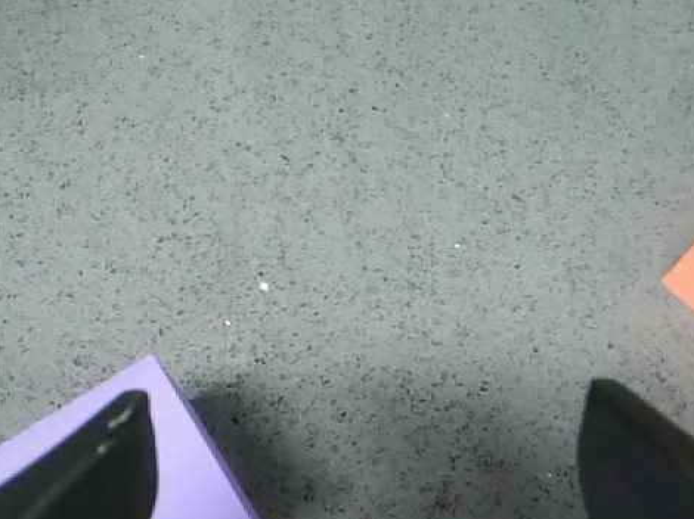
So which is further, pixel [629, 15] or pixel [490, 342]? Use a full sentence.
As for pixel [629, 15] and pixel [490, 342], the farther away is pixel [629, 15].
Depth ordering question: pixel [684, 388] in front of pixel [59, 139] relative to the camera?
Yes.
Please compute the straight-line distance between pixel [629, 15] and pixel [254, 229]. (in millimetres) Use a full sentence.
A string stretched from pixel [629, 15] to pixel [254, 229] would measure 221 mm.
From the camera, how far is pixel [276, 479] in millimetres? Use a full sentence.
From where the picture was taken, pixel [276, 479] is about 271 mm away.
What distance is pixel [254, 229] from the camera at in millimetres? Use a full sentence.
From the lens, pixel [254, 229] is about 313 mm away.
